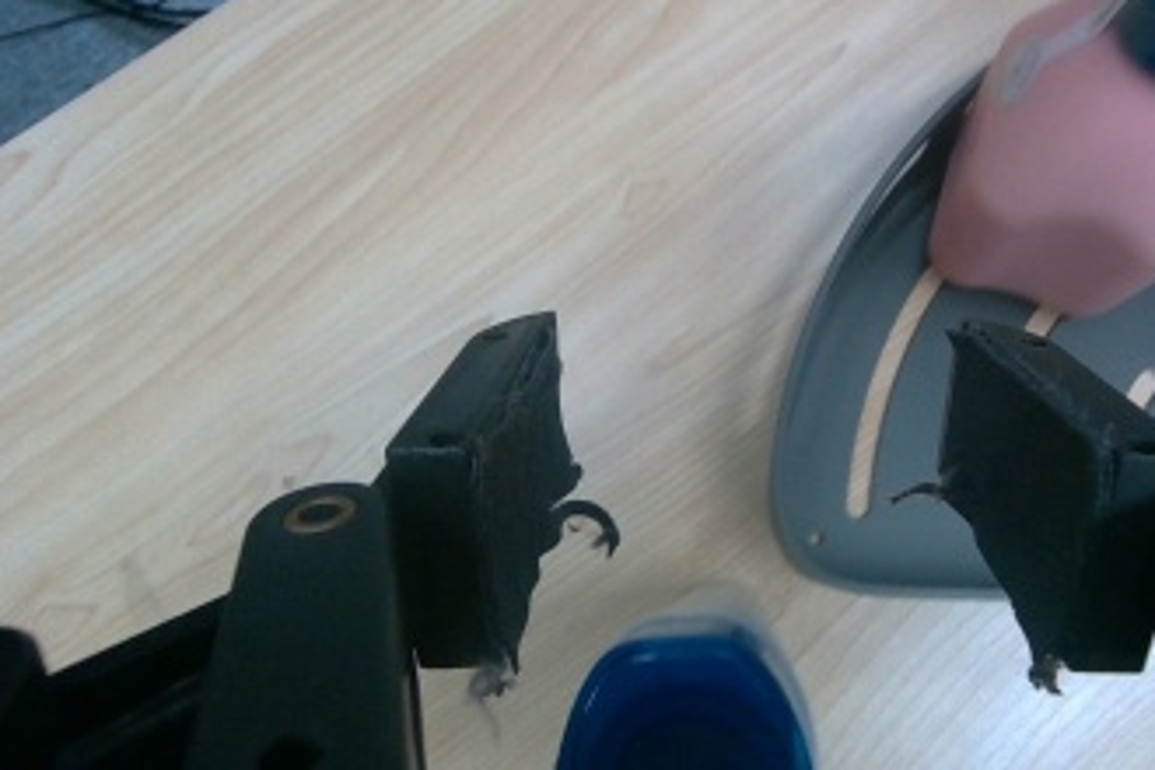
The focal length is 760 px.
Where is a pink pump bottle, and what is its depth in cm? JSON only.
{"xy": [1121, 99], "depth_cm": 17.4}
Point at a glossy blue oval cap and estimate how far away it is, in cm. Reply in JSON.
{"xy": [684, 705], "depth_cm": 9.2}
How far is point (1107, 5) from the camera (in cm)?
17.5
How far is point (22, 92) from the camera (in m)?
1.128
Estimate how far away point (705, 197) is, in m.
0.291
